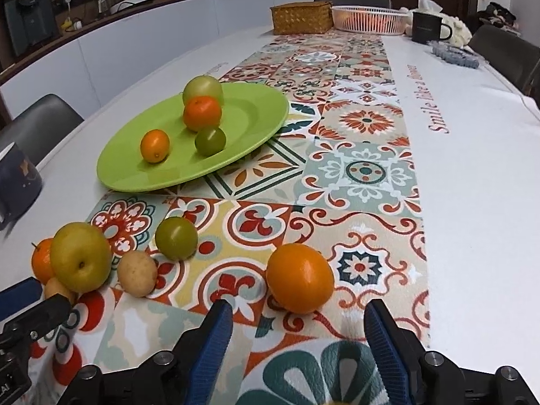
[request] How wide is the orange where the fingers would close on it in m?
[reply] 0.036
[request] Which of these is closer to the viewer: the large yellow-green pear or the green plate?
[reply] large yellow-green pear
[request] From the orange at (300,278), how far is the green plate at (250,109) in m?
[reply] 0.236
[request] Out of the orange and the green fruit, which one is the farther away?
[reply] green fruit
